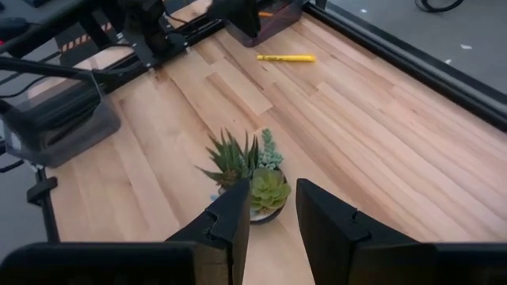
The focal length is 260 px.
Where does the small potted succulent at [250, 162] sit laterally compared with the fingertips, in inches? Number only. Count right as positive.
-0.5

How far does the arm still need to advance before the fingertips are even with the small potted succulent at [250, 162], in inches? Number only.
9.7

